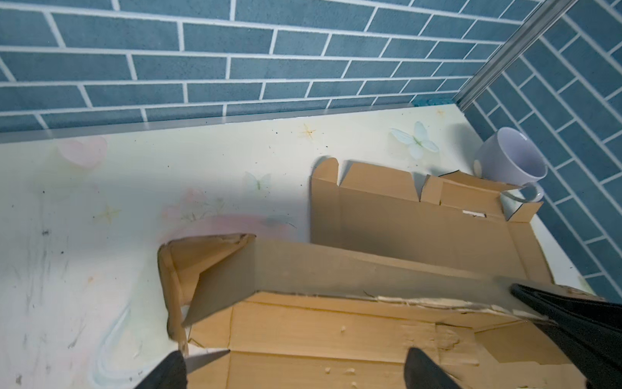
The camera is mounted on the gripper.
Query: When you look at this picture and think about how far things are from the camera, which would you say is nearer, the long panel at (x=333, y=271) or the point at (x=520, y=237)?
Result: The long panel at (x=333, y=271)
Query: Which is nearest the camera out of the point at (x=2, y=112) and the point at (x=145, y=331)?
Result: The point at (x=145, y=331)
Query: Pick the farther one: the point at (x=317, y=359) or the point at (x=303, y=116).
Result: The point at (x=303, y=116)
